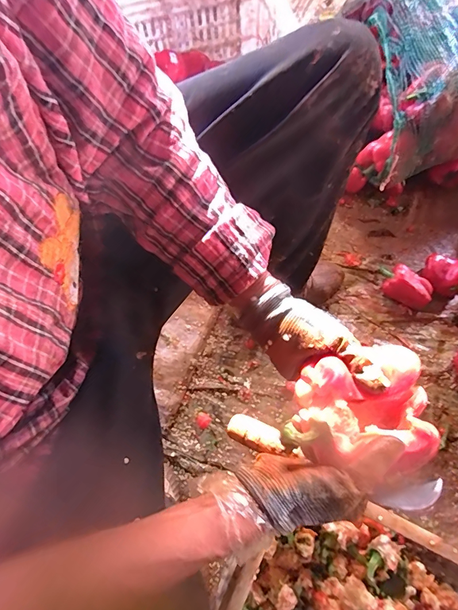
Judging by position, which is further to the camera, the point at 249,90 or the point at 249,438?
the point at 249,90

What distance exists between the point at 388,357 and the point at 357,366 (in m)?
0.031

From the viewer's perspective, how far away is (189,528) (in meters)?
0.279

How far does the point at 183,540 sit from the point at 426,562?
57.9 cm

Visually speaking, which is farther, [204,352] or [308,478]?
[204,352]

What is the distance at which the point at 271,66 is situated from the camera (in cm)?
38.6

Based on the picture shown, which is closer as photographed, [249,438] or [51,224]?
[51,224]

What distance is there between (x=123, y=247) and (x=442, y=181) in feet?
2.750

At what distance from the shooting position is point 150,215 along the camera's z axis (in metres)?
0.349

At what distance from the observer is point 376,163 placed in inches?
32.65

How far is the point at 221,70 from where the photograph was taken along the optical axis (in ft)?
1.283

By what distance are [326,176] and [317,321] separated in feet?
0.631

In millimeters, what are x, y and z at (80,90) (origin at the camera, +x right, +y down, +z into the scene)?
(-97, -140, 258)

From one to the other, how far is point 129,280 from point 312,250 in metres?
0.386

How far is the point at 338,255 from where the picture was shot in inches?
34.82

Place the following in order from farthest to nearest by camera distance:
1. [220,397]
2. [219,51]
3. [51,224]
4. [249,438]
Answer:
[219,51], [220,397], [249,438], [51,224]

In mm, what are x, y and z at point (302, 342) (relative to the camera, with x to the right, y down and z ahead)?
(66, 35, 342)

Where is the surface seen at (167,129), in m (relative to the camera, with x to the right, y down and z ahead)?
(-0.052, -0.146, 0.329)

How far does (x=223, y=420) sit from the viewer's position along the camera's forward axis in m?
0.754

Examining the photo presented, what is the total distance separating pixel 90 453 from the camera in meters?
0.338

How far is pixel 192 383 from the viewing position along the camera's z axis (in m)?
0.781

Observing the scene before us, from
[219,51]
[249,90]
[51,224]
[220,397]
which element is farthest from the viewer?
[219,51]

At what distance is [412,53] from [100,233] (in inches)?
29.84
